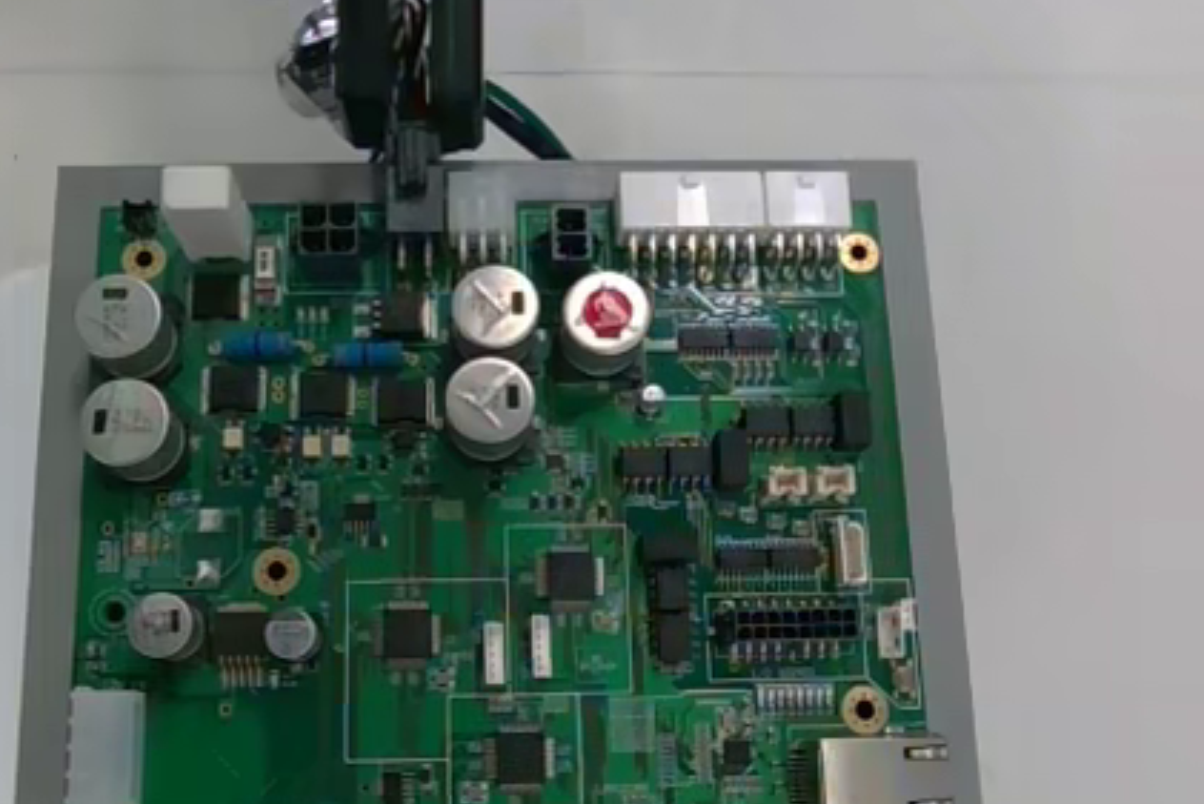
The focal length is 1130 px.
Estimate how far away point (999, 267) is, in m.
0.41
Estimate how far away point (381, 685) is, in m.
0.22
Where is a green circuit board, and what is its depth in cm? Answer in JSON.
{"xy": [682, 613], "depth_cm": 22.0}
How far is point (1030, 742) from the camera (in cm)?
36.8
